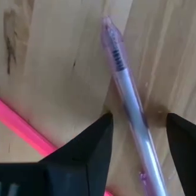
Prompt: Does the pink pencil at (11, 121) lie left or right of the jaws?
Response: left

